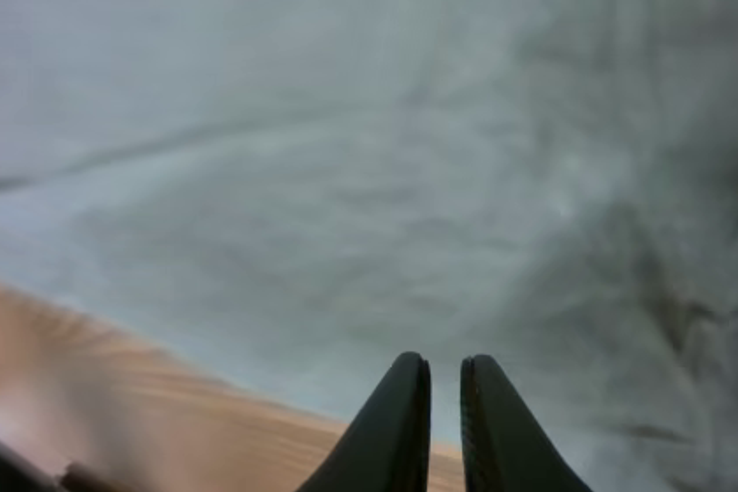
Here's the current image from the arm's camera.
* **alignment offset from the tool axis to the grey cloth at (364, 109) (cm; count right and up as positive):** (-2.5, 1.7)
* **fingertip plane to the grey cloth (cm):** 9.5
